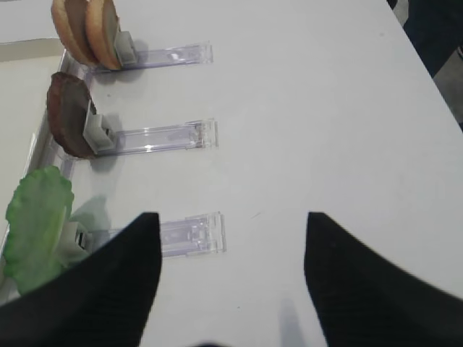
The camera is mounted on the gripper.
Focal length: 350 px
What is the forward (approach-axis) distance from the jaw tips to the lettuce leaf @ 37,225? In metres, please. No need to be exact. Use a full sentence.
The remaining forward travel before the fingers are even with the lettuce leaf @ 37,225 is 0.14 metres.
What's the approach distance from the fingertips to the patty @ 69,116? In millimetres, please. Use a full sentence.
Projected onto the approach axis, the distance from the fingertips to the patty @ 69,116 comes to 237 millimetres.
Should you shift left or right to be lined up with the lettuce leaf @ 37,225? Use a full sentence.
To reach the lettuce leaf @ 37,225, the hand has to go left.
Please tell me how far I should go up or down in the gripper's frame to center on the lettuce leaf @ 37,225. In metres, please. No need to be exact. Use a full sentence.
The up/down move of the end effector in its own frame that lines it up with the lettuce leaf @ 37,225 is 0.08 metres down.
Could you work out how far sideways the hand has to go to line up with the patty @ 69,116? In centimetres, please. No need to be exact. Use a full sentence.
I need to move sideways to line up with the patty @ 69,116, and the move is 16 centimetres to the left.
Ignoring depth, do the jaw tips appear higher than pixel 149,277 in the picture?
Yes.
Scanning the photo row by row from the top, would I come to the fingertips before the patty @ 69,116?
No.
